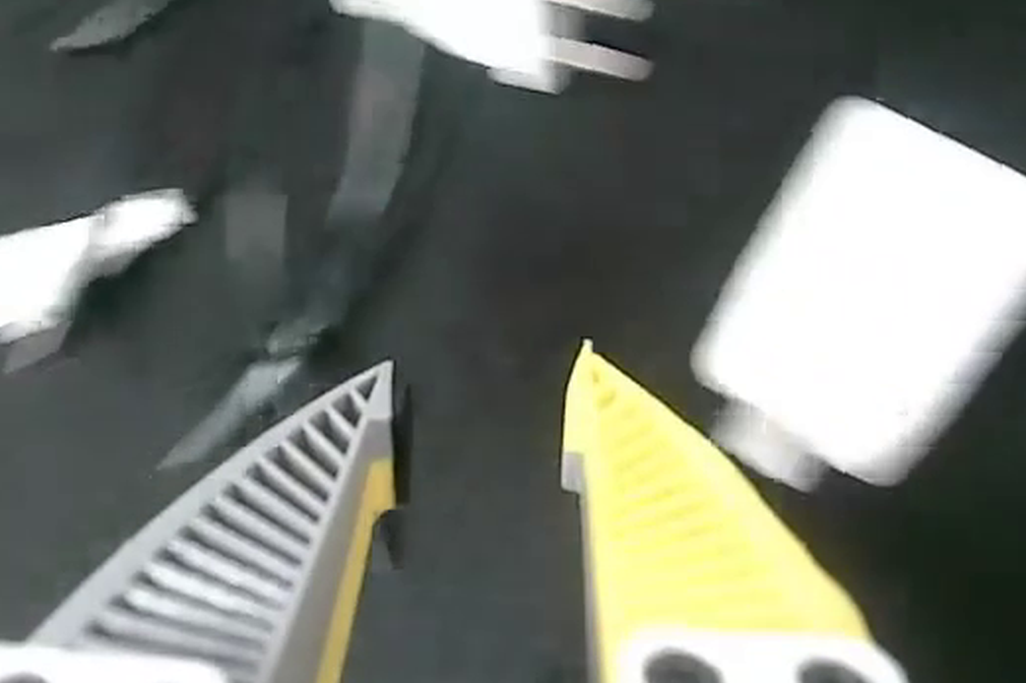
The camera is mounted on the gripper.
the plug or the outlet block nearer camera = The outlet block
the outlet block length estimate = 63 mm
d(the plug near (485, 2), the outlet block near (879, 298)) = 93 mm
